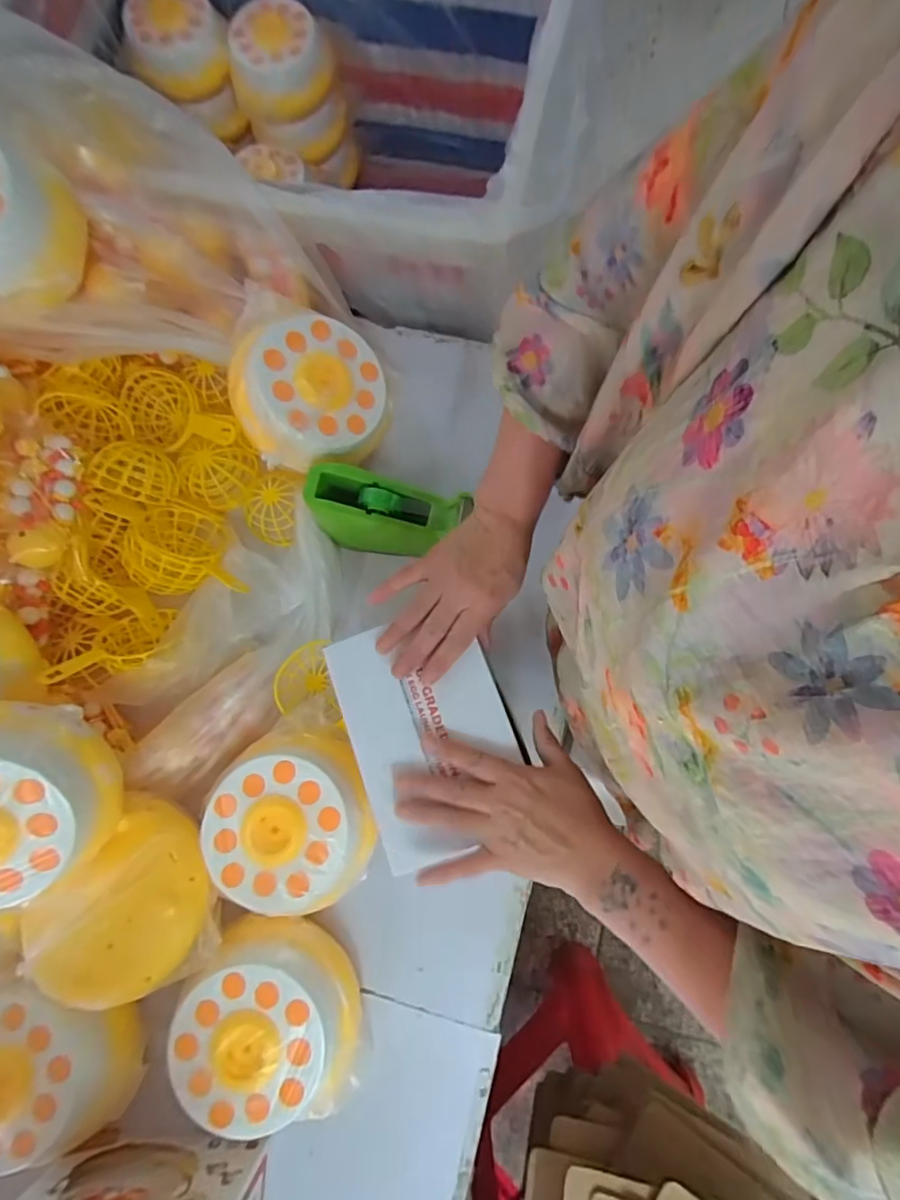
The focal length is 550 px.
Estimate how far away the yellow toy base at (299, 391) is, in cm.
66.8
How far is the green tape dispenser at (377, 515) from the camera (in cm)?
65.9
